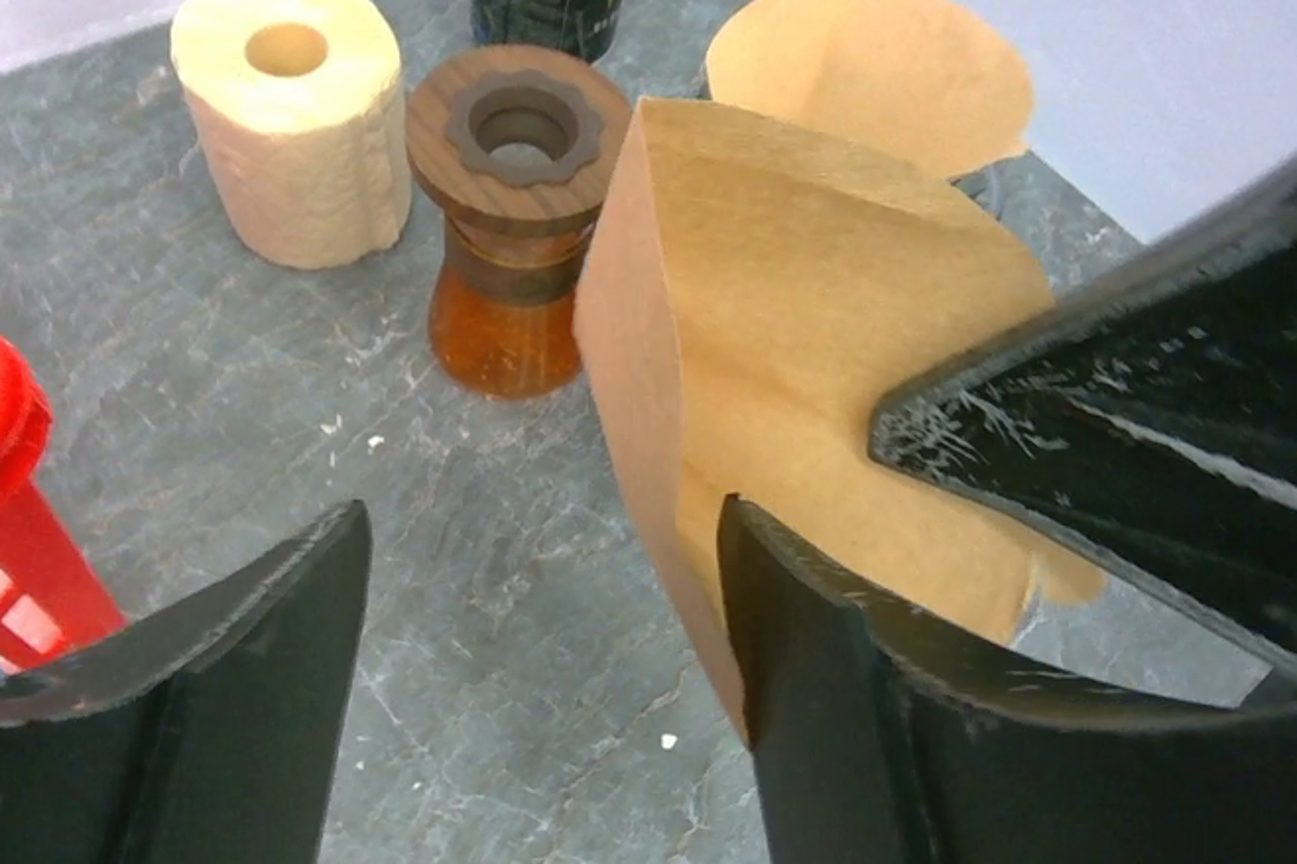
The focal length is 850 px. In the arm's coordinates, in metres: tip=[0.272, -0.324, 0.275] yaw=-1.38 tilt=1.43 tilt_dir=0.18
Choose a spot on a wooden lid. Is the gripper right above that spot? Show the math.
Wooden lid: at (508, 91)
Spot straight below the gripper: (497, 768)
Offset right in the image: about -0.008 m
Offset up in the image: about 0.248 m
Image right, in the arm's axes = (cos(yaw), sin(yaw)) = (cos(-1.38), sin(-1.38)) = (0.190, -0.982)
Image up, in the arm's axes = (-sin(yaw), cos(yaw)) = (0.982, 0.190)
Move = offset right * image right + offset up * image up = -0.008 * (0.190, -0.982) + 0.248 * (0.982, 0.190) = (0.242, 0.055) m
Goal = tip + move = (0.272, -0.324) + (0.242, 0.055) = (0.514, -0.269) m
Length of the move = sqrt(0.242^2 + 0.055^2) = 0.248 m
Lined up (within 0.02 m)? 0.248 >= 0.02, so no
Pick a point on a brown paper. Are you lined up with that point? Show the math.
Brown paper: at (851, 56)
Spot straight below the gripper: (497, 768)
Offset right in the image: about 0.115 m
Offset up in the image: about 0.208 m
Image right, in the arm's axes = (cos(yaw), sin(yaw)) = (cos(-1.38), sin(-1.38)) = (0.190, -0.982)
Image up, in the arm's axes = (-sin(yaw), cos(yaw)) = (0.982, 0.190)
Move = offset right * image right + offset up * image up = 0.115 * (0.190, -0.982) + 0.208 * (0.982, 0.190) = (0.226, -0.073) m
Goal = tip + move = (0.272, -0.324) + (0.226, -0.073) = (0.498, -0.397) m
Length of the move = sqrt(0.226^2 + (-0.073)^2) = 0.237 m
Lined up (within 0.02 m)? 0.237 >= 0.02, so no
